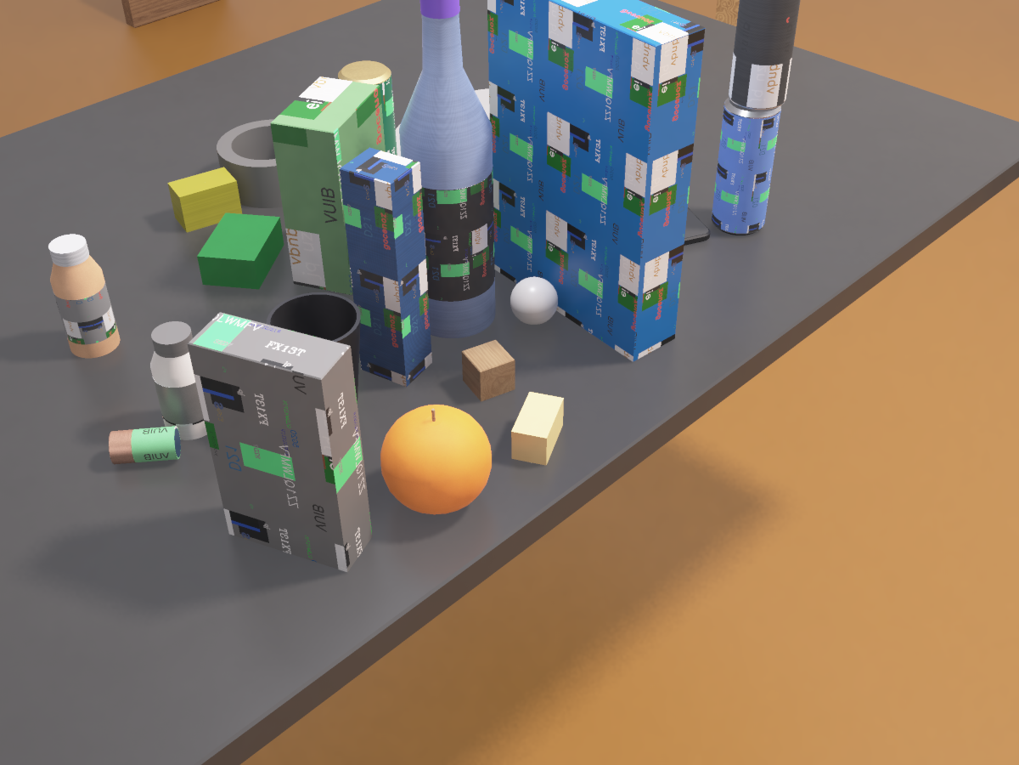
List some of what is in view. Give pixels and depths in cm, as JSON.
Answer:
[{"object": "bottle", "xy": [82, 298], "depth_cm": 101.1}, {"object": "ball", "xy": [534, 300], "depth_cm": 105.2}]

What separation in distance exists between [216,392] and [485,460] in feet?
0.654

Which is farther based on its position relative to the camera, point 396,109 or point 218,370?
point 396,109

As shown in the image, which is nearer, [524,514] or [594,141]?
[524,514]

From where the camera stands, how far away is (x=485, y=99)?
54.98 inches

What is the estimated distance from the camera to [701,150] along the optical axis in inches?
52.61

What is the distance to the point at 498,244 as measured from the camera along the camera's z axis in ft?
3.702

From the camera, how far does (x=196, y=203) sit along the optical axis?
1.198 meters

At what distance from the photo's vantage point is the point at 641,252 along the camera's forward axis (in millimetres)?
967

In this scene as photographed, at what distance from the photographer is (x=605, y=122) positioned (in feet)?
3.067

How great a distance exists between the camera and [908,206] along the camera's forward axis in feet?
4.062

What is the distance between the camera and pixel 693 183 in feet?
4.196

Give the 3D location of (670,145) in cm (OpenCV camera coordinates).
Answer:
(12.4, -18.2, 92.5)

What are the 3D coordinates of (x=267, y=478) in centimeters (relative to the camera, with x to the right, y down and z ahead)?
(-16.6, 6.6, 82.3)

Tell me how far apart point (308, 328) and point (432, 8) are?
0.881ft

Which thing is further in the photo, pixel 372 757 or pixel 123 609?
pixel 372 757

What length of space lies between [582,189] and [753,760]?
2.785 feet

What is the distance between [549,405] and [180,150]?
0.628 metres
